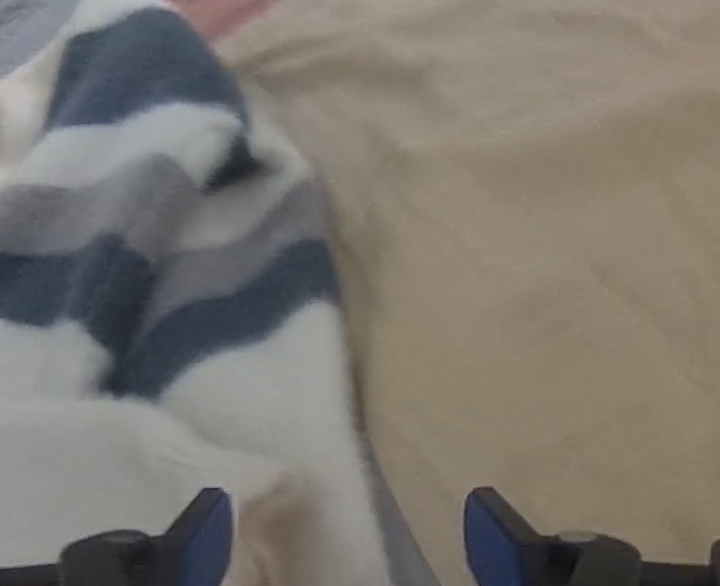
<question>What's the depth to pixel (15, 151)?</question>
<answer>42.9 centimetres.</answer>
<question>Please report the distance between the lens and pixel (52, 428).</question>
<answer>25.3 centimetres.</answer>
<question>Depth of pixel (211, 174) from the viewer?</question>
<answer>28.9 centimetres.</answer>
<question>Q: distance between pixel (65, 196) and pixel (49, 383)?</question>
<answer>9.2 centimetres.</answer>
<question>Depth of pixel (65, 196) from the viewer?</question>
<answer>31.9 centimetres.</answer>
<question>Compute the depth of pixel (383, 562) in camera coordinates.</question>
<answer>19.8 centimetres.</answer>
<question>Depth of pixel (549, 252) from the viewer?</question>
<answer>23.4 centimetres.</answer>
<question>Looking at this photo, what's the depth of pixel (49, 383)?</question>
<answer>27.5 centimetres.</answer>
